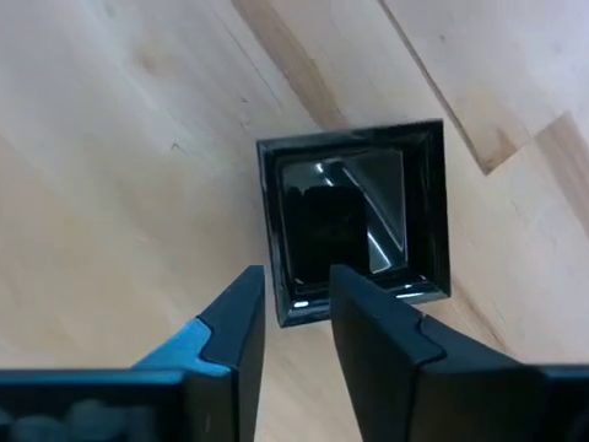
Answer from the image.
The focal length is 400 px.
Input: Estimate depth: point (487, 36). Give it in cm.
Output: Around 15.4 centimetres
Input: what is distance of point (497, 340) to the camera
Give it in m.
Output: Around 0.176 metres
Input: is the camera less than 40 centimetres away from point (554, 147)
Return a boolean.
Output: True
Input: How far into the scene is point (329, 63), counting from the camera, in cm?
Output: Around 14.3 centimetres
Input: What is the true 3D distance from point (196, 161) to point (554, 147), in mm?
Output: Around 142 millimetres
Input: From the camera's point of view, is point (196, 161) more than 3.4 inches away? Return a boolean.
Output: True
